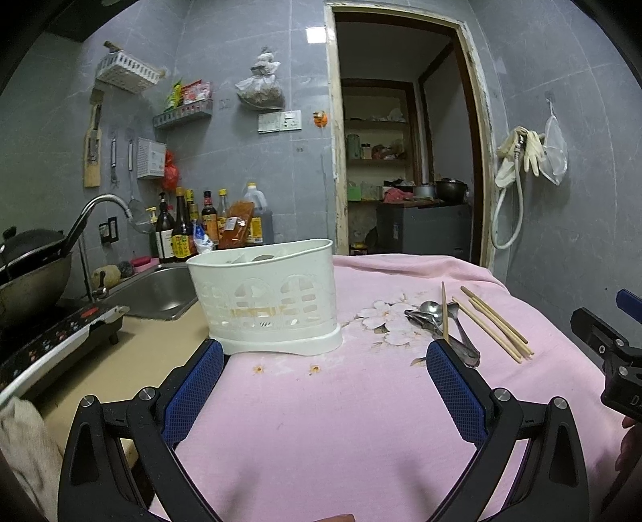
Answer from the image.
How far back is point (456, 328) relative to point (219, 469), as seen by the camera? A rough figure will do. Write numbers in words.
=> Seven inches.
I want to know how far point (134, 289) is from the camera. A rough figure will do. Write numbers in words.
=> Twenty-three inches.
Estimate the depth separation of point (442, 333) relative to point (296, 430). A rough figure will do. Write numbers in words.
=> Five inches.
